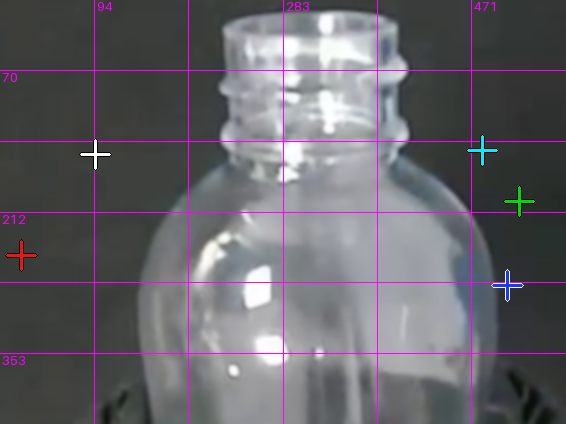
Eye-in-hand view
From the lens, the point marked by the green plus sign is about 8.3in away.
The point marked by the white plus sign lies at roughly 8.5in from the camera.
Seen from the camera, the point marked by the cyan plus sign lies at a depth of 8.4in.
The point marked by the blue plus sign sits 8.2in from the camera.
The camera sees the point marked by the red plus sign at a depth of 8.4in.
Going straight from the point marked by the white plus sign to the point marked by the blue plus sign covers 3.9in.
